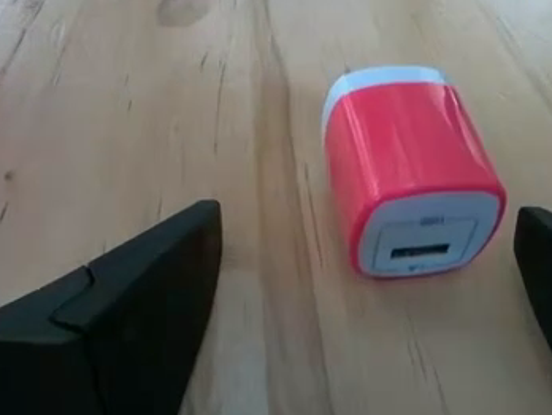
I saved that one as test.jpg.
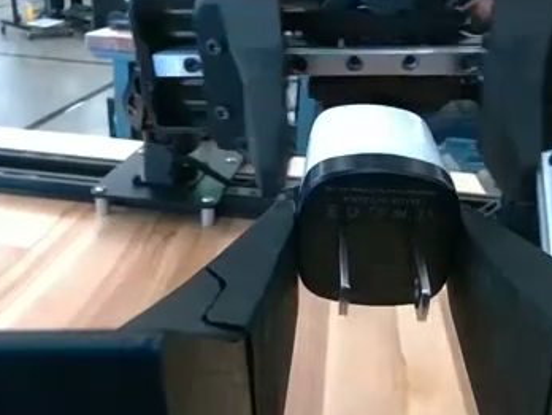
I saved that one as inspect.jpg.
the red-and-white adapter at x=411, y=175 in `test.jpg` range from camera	85 mm.
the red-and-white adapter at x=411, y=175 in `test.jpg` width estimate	29 mm.
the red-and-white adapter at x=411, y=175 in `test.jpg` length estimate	43 mm.
